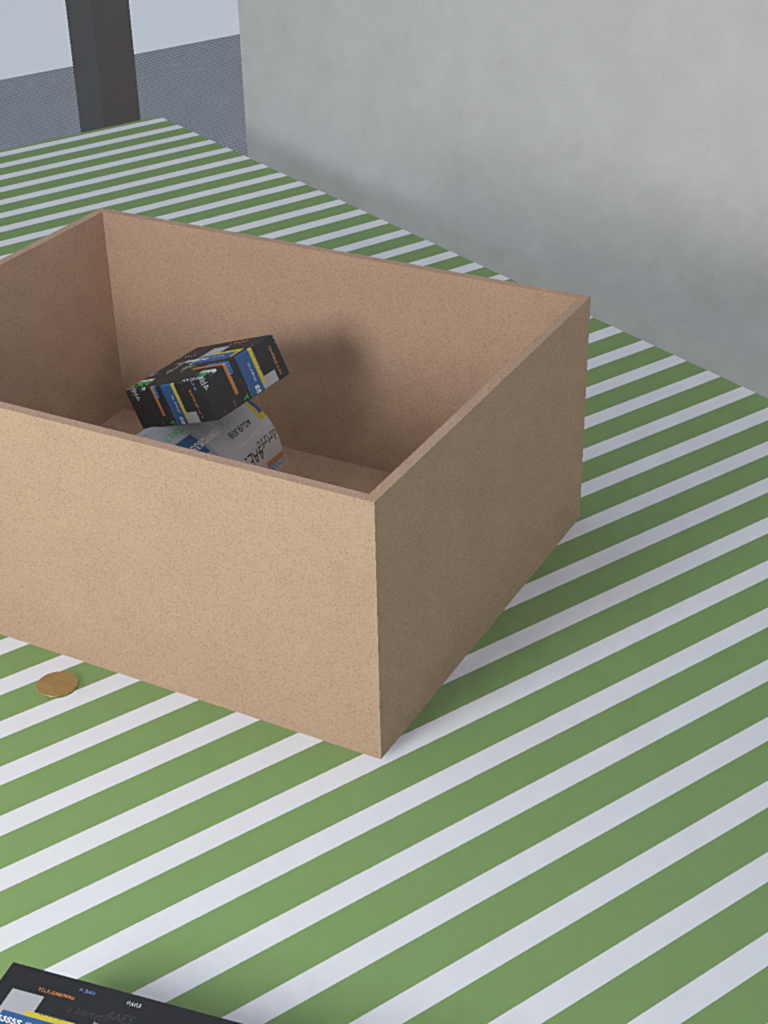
[request] Depth reading at the spot at pixel (53, 401)?
A) 1.201 m B) 0.685 m C) 2.107 m
[reply] A
[request] Depth reading at the box located at (208, 382)?
A) 0.604 m B) 1.015 m C) 0.360 m
[reply] B
[request] Depth reading at the spot at pixel (400, 457)?
A) 1.174 m B) 0.777 m C) 0.514 m
[reply] A
[request] Depth reading at the coin located at (57, 684)?
A) 2.065 m B) 1.414 m C) 0.663 m D) 0.968 m
[reply] D
[request] Depth reading at the spot at pixel (148, 471)?
A) 1.864 m B) 0.421 m C) 0.200 m D) 0.886 m
[reply] D
[request] Depth reading at the spot at pixel (15, 572)?
A) 0.983 m B) 1.970 m
[reply] A
[request] depth from camera for the spot at pixel (670, 703)
A) 0.600 m B) 0.943 m C) 0.381 m
[reply] B
